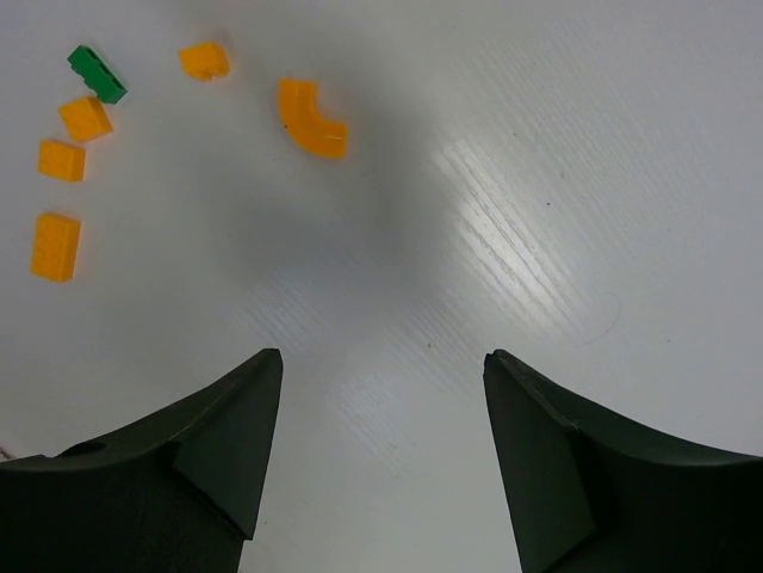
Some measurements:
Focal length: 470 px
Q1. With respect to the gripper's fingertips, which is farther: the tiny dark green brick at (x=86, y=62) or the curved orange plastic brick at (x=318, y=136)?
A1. tiny dark green brick

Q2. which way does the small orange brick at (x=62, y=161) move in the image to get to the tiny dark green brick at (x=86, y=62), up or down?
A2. up

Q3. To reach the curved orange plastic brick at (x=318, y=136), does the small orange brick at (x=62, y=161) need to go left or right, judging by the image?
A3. right

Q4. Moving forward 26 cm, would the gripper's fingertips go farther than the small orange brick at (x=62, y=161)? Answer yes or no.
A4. Yes.

